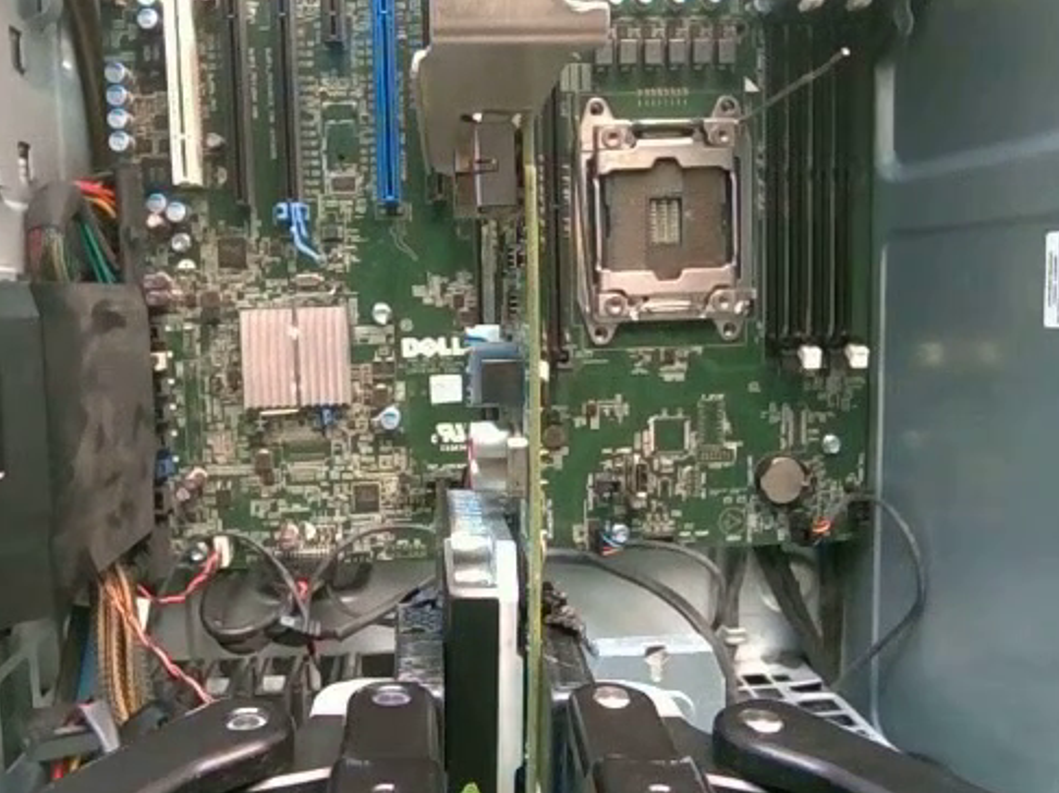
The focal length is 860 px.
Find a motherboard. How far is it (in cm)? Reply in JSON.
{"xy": [338, 288], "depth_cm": 36.1}
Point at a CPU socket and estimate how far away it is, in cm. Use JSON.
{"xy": [661, 205], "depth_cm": 36.1}
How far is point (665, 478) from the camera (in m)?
0.375
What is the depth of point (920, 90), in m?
0.337
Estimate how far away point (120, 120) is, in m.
0.345
